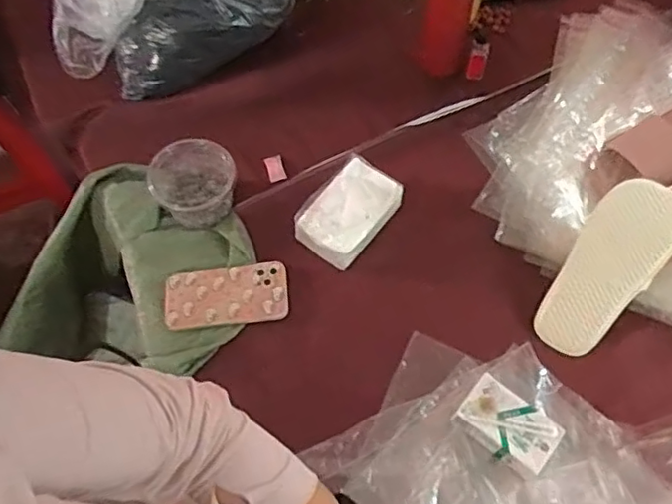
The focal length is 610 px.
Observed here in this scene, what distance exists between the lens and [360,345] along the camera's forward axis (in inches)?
30.09

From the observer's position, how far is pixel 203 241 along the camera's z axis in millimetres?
828

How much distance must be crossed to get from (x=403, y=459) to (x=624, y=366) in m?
0.293

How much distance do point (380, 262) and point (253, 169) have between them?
234 mm

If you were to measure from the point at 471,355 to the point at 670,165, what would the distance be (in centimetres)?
36.7

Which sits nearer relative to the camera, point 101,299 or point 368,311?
point 368,311

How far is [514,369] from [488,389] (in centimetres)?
6.3

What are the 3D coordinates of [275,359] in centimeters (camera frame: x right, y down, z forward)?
(-7.6, 13.6, 76.4)

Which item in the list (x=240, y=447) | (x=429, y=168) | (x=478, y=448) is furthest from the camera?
(x=429, y=168)

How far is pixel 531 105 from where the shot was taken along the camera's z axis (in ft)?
2.945

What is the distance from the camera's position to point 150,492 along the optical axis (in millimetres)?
407

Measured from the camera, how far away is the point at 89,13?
804 millimetres

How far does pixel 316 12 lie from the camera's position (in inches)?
39.55

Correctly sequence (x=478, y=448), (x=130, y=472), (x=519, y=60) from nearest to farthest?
(x=130, y=472), (x=478, y=448), (x=519, y=60)

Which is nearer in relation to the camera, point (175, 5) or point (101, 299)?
point (175, 5)

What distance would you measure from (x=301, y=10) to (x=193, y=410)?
30.90 inches

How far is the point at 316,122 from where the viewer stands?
88.8 centimetres

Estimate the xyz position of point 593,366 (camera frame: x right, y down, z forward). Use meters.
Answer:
(0.314, 0.139, 0.738)

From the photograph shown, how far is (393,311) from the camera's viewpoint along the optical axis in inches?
30.95

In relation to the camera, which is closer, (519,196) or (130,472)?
(130,472)

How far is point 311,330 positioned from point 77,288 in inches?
19.00

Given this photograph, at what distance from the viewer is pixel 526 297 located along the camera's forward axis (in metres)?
0.781

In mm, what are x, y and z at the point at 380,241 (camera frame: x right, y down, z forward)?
(61, -15, 831)
